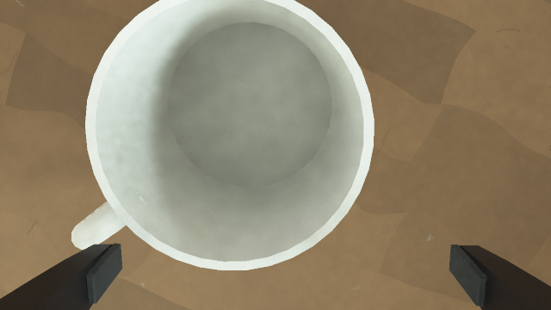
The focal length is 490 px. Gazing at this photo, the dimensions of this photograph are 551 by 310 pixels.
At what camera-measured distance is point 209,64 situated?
0.23 metres

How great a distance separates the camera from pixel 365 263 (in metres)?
0.26

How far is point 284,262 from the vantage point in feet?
0.84

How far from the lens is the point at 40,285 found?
12.1 cm

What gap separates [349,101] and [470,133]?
0.340ft

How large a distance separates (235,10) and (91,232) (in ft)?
0.31

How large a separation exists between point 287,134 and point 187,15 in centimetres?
9.2

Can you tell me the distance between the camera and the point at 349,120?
176mm

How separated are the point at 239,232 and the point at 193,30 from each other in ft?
0.28

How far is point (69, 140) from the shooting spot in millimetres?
245

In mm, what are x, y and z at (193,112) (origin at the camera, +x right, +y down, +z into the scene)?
(-40, -21, 238)

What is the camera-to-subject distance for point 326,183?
18.2 cm

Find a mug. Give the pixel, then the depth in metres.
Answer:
[226, 132], 0.239 metres

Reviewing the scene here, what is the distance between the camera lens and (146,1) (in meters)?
0.23

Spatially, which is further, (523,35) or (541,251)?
(541,251)

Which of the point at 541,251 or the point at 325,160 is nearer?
the point at 325,160

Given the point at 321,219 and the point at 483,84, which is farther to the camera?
the point at 483,84

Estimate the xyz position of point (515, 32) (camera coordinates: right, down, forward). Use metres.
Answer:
(0.115, -0.059, 0.233)
